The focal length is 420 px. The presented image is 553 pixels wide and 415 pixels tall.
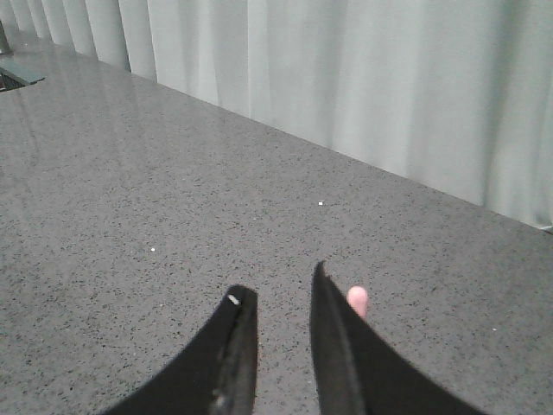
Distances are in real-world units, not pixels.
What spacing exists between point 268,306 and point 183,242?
142mm

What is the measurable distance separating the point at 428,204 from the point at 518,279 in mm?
153

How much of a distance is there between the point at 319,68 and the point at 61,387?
20.84 inches

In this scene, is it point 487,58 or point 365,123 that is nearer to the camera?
point 487,58

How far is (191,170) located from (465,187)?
1.300 ft

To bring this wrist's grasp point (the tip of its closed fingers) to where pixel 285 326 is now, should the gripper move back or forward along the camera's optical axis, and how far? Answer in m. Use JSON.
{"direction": "forward", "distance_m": 0.293}

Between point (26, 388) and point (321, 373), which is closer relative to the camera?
point (321, 373)

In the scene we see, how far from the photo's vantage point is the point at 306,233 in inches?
20.83

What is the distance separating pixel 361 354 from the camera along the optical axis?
7.7 cm

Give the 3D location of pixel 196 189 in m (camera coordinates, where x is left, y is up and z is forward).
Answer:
(0.110, 0.011, 0.607)

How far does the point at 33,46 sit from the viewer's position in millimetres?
1211

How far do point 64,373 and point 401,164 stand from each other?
1.645 feet

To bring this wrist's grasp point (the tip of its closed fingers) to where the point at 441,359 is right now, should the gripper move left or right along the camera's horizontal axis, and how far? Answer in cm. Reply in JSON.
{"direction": "right", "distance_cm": 14.7}

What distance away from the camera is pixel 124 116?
0.816 metres

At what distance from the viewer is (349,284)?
1.500 ft

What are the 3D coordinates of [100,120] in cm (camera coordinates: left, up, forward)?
(32.3, 14.4, 79.9)

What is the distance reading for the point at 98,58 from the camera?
1101 mm

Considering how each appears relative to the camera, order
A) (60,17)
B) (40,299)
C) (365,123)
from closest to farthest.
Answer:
(40,299), (365,123), (60,17)

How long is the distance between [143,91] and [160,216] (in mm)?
480

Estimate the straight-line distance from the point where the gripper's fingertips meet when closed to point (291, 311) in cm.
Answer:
32.0

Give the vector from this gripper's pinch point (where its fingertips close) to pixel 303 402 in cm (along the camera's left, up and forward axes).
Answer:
(-2.1, -13.4, 23.2)

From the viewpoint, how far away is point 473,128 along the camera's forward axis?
546 millimetres

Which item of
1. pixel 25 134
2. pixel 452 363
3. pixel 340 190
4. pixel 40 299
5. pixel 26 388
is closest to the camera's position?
pixel 26 388

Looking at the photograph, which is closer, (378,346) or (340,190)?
(378,346)

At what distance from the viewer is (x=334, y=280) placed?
463mm

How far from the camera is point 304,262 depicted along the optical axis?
486 mm

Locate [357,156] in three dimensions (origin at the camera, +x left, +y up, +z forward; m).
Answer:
(-0.136, 0.066, 0.690)
